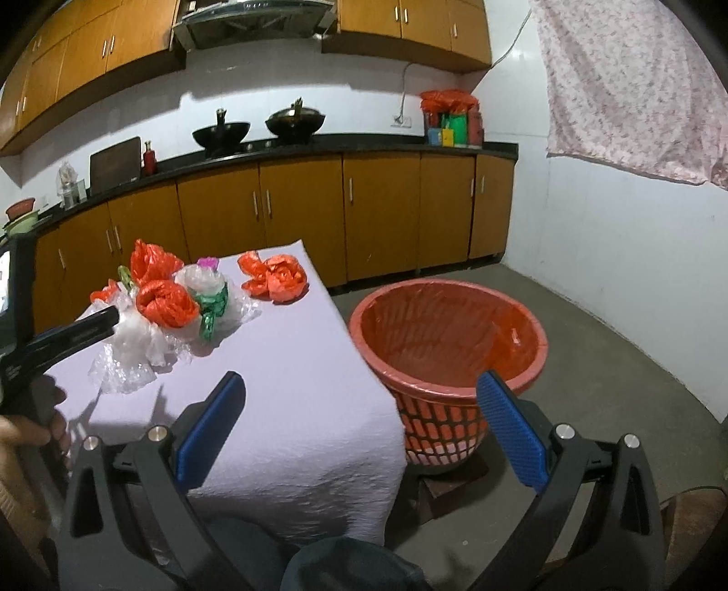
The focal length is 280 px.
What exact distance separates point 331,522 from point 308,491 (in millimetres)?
110

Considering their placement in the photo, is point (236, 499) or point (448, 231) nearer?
point (236, 499)

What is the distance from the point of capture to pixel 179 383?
264 millimetres

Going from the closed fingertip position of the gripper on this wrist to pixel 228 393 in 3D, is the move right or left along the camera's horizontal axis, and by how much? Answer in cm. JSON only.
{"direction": "left", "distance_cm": 5.2}

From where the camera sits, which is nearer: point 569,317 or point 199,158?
point 569,317

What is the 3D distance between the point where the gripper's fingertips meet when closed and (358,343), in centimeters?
20.6

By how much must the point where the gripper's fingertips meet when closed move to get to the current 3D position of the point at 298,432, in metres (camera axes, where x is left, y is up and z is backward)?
(0.058, -0.083, -0.093)

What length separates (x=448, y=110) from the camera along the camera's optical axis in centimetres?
152.0

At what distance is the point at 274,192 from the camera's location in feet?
3.679

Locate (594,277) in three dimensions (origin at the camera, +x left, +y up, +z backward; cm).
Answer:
(-126.4, 10.5, -113.8)

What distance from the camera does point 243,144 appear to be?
1311mm

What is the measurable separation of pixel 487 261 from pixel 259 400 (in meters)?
1.886

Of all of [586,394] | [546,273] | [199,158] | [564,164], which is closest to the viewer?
[586,394]

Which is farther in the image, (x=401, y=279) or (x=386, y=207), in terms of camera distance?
(x=401, y=279)

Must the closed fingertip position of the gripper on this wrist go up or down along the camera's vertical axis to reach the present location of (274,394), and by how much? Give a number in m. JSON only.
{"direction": "down", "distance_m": 0.062}

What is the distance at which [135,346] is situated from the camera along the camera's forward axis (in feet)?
0.807

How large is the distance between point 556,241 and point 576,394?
974 mm

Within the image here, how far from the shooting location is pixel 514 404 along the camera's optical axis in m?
0.083

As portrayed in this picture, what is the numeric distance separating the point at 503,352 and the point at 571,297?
1333mm

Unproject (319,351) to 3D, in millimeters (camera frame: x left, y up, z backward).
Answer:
(49, -63, -315)

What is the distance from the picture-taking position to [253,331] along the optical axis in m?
0.357

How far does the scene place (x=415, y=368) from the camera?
1.728ft

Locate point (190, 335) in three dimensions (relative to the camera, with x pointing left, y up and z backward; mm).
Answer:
(222, -50, -310)

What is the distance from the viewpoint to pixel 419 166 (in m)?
1.293

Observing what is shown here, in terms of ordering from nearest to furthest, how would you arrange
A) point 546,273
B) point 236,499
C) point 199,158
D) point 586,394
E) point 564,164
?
point 236,499
point 586,394
point 564,164
point 199,158
point 546,273

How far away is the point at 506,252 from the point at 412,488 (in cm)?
167.9

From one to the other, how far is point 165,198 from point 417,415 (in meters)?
1.249
